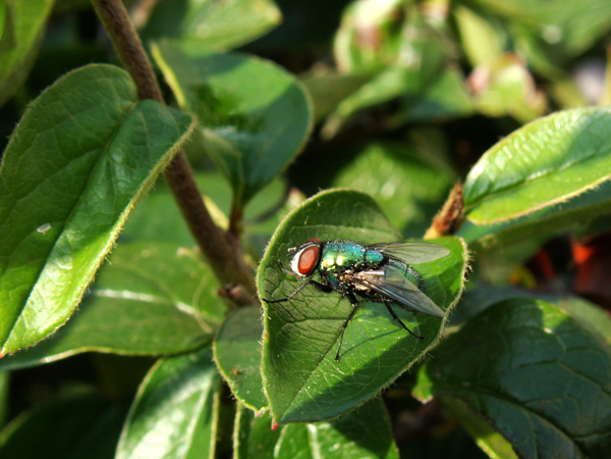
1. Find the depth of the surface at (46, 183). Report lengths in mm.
48 millimetres
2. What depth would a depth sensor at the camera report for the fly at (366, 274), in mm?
57 millimetres
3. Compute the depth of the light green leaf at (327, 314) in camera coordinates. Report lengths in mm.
51 millimetres
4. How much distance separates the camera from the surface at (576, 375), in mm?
55 millimetres
